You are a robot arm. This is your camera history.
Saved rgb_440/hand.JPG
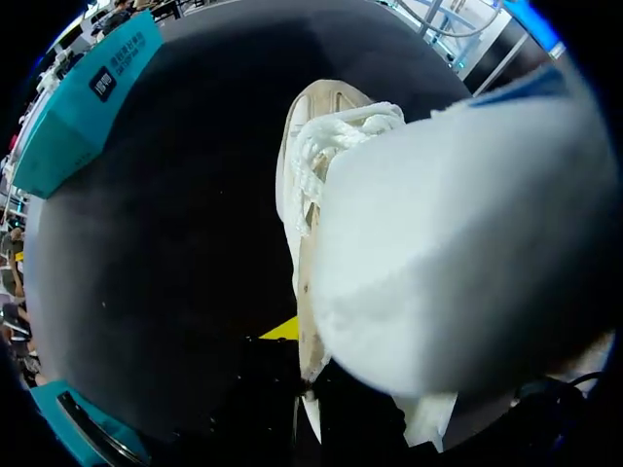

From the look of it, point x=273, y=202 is 16.8 centimeters from the camera.
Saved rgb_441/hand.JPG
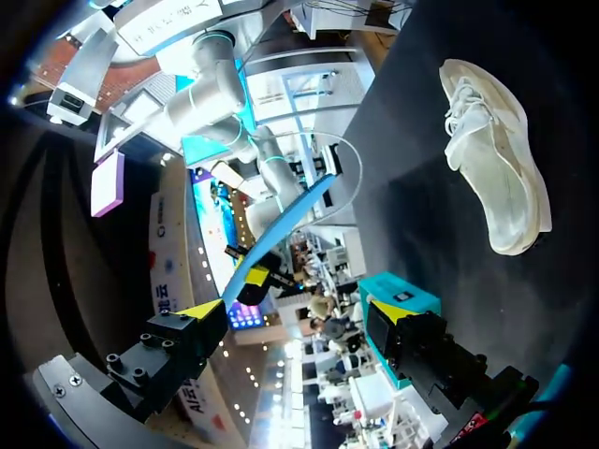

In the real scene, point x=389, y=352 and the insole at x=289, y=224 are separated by 17.5 centimeters, point to point.
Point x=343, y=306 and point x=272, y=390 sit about 519.1 centimeters from each other.
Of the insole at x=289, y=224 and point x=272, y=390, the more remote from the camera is point x=272, y=390.
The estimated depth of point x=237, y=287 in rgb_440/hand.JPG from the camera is 15.6 centimeters.
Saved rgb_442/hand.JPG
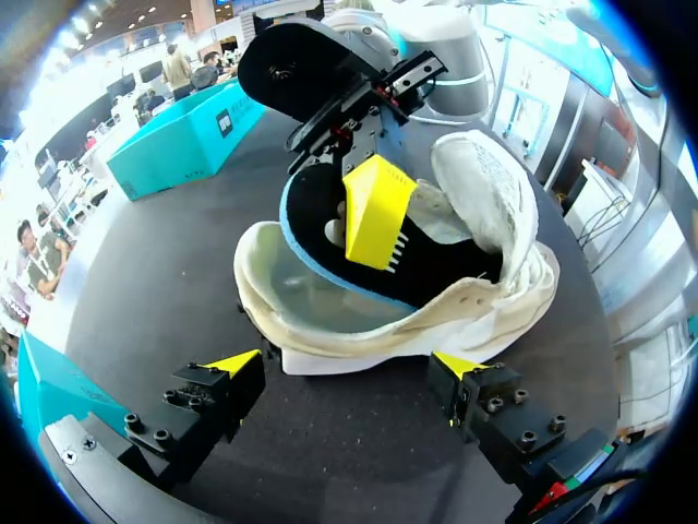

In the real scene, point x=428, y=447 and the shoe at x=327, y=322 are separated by 14.2 centimeters, point to point.
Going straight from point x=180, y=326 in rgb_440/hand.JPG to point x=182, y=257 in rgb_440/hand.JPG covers 6.3 centimeters.
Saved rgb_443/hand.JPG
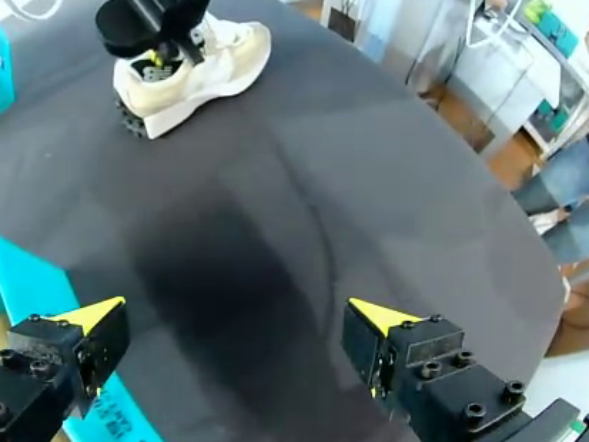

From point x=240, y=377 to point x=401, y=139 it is 41.1 centimeters.
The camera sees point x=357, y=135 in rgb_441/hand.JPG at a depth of 70.1 centimeters.
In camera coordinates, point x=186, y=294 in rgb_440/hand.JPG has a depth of 15.1 centimeters.
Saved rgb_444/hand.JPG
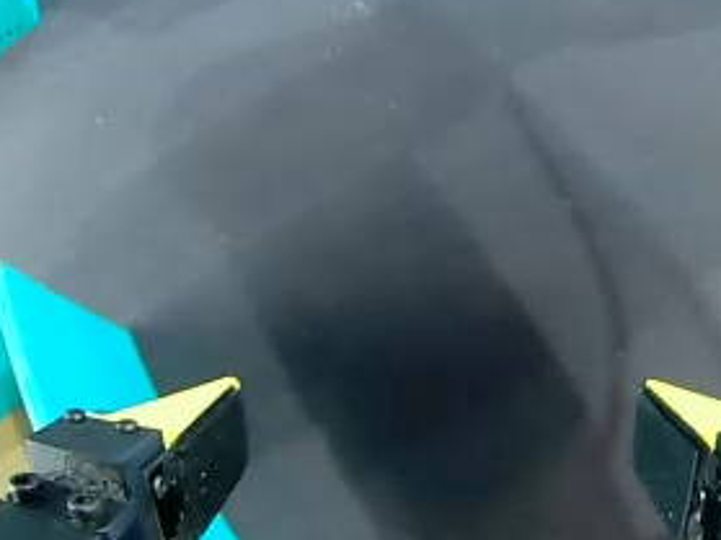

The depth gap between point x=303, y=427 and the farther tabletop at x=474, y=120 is 5.3 centimeters.
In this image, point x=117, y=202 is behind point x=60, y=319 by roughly 12.9 centimeters.
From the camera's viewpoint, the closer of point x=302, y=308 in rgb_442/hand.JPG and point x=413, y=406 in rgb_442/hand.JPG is point x=302, y=308 in rgb_442/hand.JPG.
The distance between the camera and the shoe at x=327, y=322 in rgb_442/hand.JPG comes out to 12.0 centimeters.
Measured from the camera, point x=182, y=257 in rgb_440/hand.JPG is 15.6 centimeters away.
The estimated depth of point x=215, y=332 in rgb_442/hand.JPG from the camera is 20.1 centimeters.
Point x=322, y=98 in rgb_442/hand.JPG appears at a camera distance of 11.7 centimeters.
